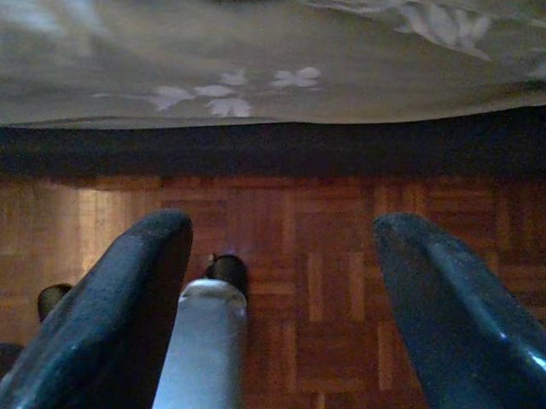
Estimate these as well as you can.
Subtracting the depth of the point at (x=188, y=14) from that of the point at (x=217, y=91) gives 0.081 m.
Subtracting the depth of the point at (x=295, y=82) from that of the point at (x=483, y=213) gives 0.370 m.
Subtracting the depth of the point at (x=206, y=101) from that of the point at (x=496, y=244) gives 0.338 m.
The camera depth at the point at (x=365, y=62) is 0.278 m.
As the crow flies, the point at (x=217, y=91) to the point at (x=188, y=14) is 0.087 m.
